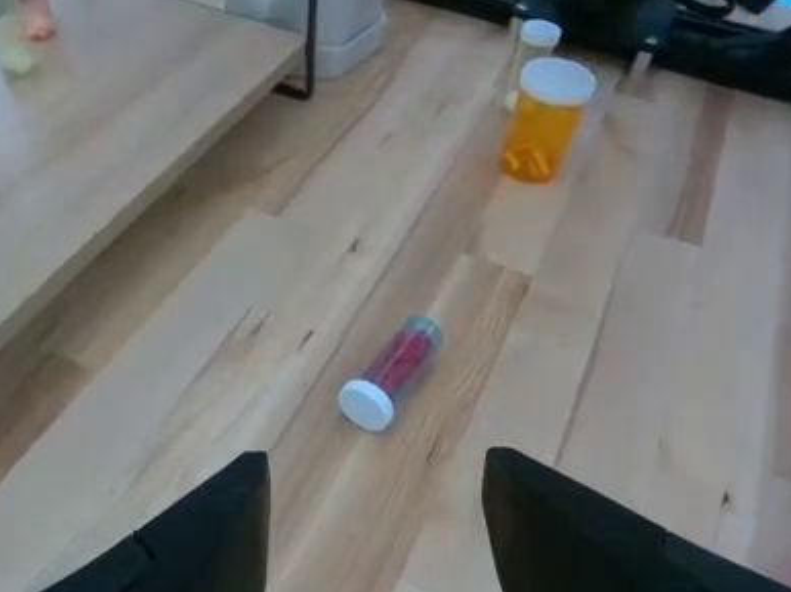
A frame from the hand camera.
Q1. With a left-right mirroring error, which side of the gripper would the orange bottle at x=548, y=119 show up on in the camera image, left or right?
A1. Left

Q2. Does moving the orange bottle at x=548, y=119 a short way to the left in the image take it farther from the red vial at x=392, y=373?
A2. No

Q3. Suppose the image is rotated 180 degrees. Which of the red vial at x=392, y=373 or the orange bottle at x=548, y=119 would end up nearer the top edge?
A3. The red vial

